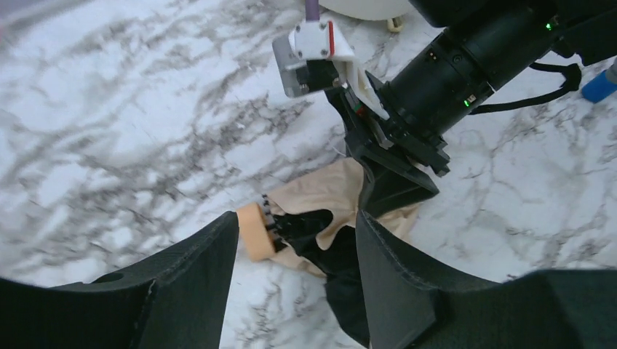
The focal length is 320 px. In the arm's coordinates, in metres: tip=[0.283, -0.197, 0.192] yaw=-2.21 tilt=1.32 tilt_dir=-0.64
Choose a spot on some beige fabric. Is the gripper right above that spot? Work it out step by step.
Beige fabric: pixel (327, 189)
Where the gripper would land: (303, 273)
Error right in the picture ≈ 0.022 m
Error up in the picture ≈ 0.065 m
Picture right, in the arm's axes = (cos(yaw), sin(yaw)) = (cos(-2.21), sin(-2.21)) = (-0.597, -0.803)
Picture up, in the arm's axes = (-sin(yaw), cos(yaw)) = (0.803, -0.597)
Move = error right * picture right + error up * picture up = 0.022 * (-0.597, -0.803) + 0.065 * (0.803, -0.597) = (0.039, -0.056) m
Goal = tip + move = (0.283, -0.197) + (0.039, -0.056) = (0.322, -0.253) m
Length of the move = sqrt(0.039^2 + (-0.056)^2) = 0.068 m
Lined up (within 0.02 m)? 0.068 >= 0.02, so no
